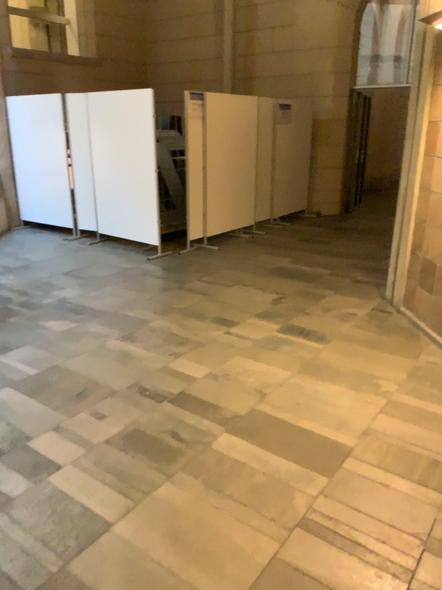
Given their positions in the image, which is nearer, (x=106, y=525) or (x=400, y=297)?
(x=106, y=525)

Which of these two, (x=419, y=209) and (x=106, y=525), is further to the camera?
(x=419, y=209)

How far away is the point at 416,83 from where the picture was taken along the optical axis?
12.6ft

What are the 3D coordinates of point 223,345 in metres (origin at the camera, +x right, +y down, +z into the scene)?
(0.02, 0.42, 3.58)

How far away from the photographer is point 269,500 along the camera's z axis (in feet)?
6.92

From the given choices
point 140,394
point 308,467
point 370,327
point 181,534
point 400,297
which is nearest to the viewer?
point 181,534

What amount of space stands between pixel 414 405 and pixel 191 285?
259cm

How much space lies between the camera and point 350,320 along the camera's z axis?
406 cm

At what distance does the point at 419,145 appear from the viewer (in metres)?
3.87

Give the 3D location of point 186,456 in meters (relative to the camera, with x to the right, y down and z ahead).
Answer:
(-0.16, 0.82, 2.38)

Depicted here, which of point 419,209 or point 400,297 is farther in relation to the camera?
point 400,297

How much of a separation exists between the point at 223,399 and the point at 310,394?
54cm

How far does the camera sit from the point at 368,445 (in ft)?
8.15

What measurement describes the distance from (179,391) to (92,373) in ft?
2.05

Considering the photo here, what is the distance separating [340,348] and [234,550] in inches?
77.9

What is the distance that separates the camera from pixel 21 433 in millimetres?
2531

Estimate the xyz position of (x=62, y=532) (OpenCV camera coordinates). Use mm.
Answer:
(-628, 969, 1933)

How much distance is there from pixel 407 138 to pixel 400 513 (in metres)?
3.08

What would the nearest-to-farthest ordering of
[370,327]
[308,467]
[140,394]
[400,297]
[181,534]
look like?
1. [181,534]
2. [308,467]
3. [140,394]
4. [370,327]
5. [400,297]

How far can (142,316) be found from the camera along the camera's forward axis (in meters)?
4.11

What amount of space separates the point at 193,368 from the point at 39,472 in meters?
1.22

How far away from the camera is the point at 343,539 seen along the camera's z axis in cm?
192

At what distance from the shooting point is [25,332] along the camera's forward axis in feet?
12.5
